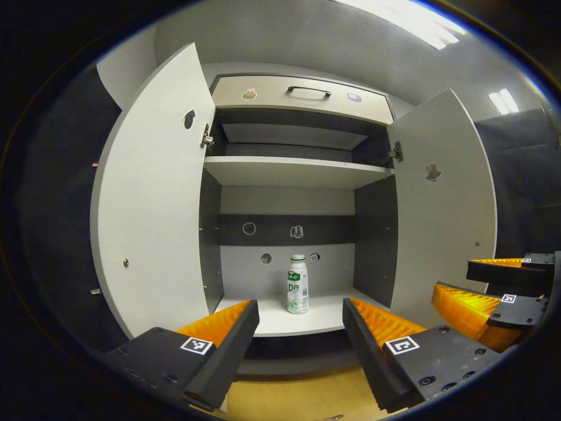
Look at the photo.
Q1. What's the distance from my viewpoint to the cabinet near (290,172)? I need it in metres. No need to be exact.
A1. It's roughly 0.49 metres from the lens.

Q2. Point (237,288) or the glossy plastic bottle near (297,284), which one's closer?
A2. It's the glossy plastic bottle near (297,284).

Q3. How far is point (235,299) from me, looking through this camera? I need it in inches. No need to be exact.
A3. Somewhere near 23 inches.

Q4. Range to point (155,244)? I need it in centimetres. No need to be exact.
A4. Its depth is about 19 centimetres.

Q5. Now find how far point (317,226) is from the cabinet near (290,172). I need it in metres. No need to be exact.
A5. Somewhere around 0.27 metres.

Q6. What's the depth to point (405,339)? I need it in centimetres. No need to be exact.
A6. Approximately 6 centimetres.

